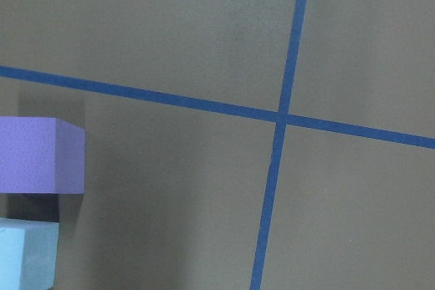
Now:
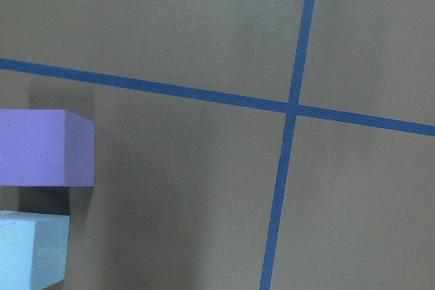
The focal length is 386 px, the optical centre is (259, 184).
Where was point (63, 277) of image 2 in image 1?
[51, 285]
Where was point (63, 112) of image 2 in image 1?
[53, 120]
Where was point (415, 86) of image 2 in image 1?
[402, 97]
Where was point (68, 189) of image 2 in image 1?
[57, 196]
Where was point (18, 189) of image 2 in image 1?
[7, 196]
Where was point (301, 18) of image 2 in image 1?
[291, 29]
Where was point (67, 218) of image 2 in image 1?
[56, 225]
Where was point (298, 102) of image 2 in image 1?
[287, 111]
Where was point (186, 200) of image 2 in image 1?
[176, 207]
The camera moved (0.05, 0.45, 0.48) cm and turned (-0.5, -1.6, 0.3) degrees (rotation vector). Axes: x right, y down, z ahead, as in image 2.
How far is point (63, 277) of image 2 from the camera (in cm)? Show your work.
Same point in image 1: (51, 285)
Lens distortion: small
With the camera's turn undone = (51, 285) rotated by (0.5, 1.6, -0.3) degrees = (66, 281)
Shift in y = 281 - 277 = 4 px, too small to triangulate
Depth ≈ 36.5 cm
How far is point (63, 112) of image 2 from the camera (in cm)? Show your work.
Same point in image 1: (53, 120)
Lens distortion: small
With the camera's turn undone = (53, 120) rotated by (0.5, 1.6, -0.3) degrees = (66, 119)
Shift in y = 119 - 112 = 7 px, too small to triangulate
Depth ≈ 30.9 cm
